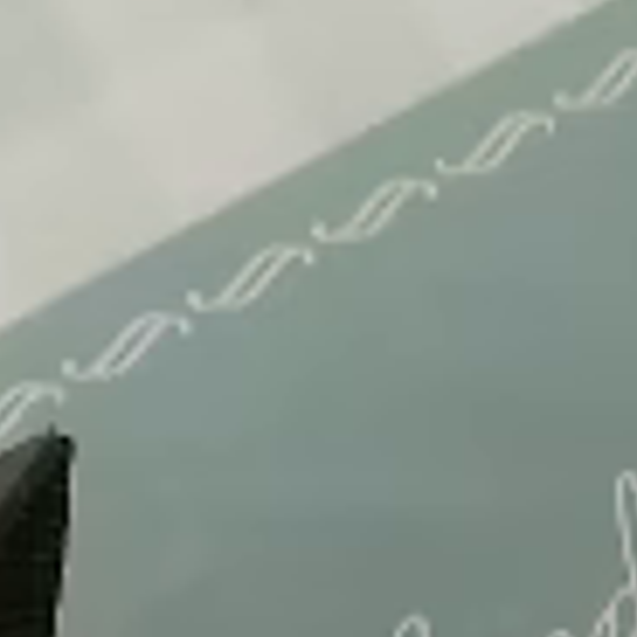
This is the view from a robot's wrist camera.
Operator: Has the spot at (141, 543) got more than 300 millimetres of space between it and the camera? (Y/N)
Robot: Y
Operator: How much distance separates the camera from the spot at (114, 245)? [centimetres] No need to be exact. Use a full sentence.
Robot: The spot at (114, 245) has a depth from the camera of 42 centimetres.
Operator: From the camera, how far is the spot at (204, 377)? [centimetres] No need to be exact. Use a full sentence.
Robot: The distance from the camera to the spot at (204, 377) is 42 centimetres.
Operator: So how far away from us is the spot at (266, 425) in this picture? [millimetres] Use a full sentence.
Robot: The spot at (266, 425) appears at a camera distance of 417 millimetres.
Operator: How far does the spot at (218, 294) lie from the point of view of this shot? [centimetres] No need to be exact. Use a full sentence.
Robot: The distance between the lens and the spot at (218, 294) is 42 centimetres.
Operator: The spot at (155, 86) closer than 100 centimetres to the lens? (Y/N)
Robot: Y
